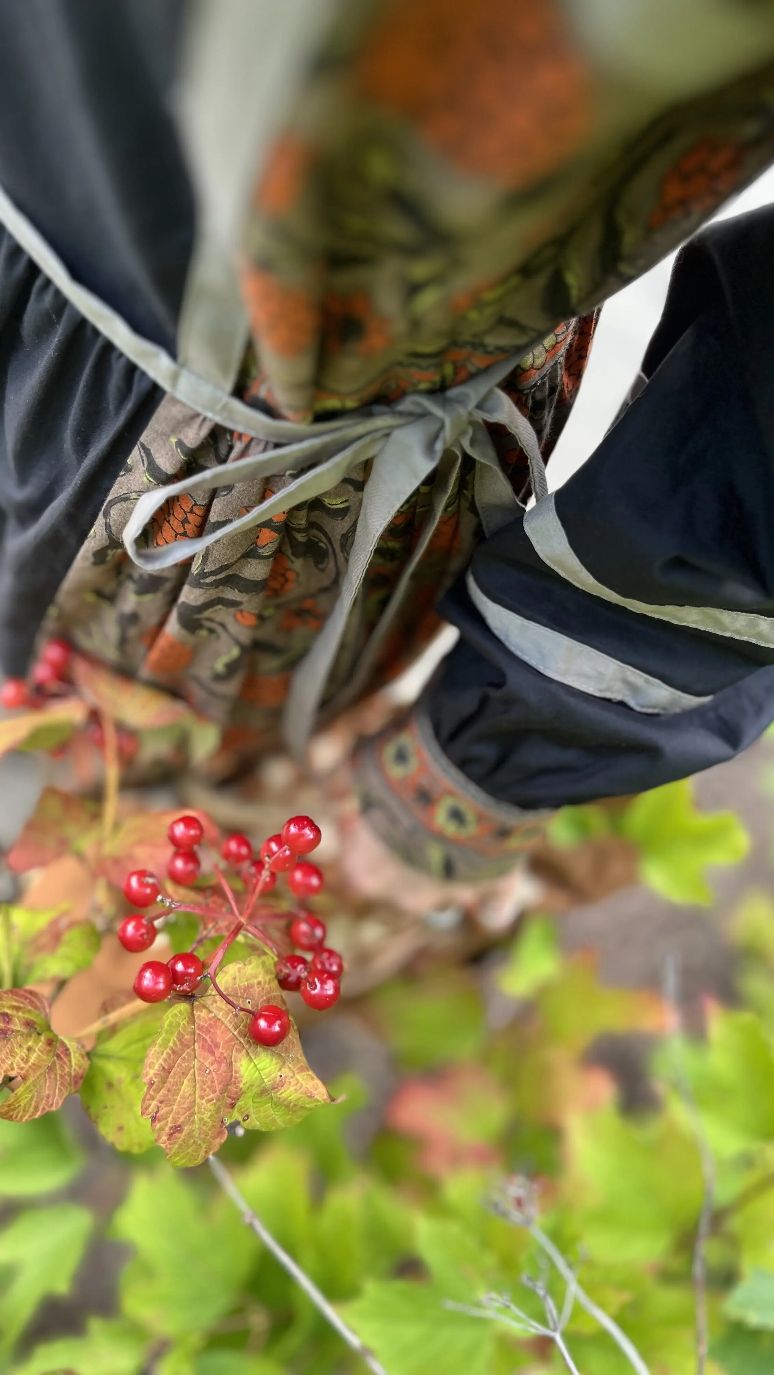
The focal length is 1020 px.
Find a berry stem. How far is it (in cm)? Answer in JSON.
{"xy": [236, 927], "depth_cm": 27.7}
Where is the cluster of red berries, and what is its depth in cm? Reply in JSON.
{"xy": [256, 882], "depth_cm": 28.7}
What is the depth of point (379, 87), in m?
0.173
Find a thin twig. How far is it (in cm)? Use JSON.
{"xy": [110, 776], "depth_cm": 36.7}
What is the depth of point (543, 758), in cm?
33.2
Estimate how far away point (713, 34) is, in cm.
17.6
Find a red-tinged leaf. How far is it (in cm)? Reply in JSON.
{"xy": [225, 1069], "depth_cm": 26.0}
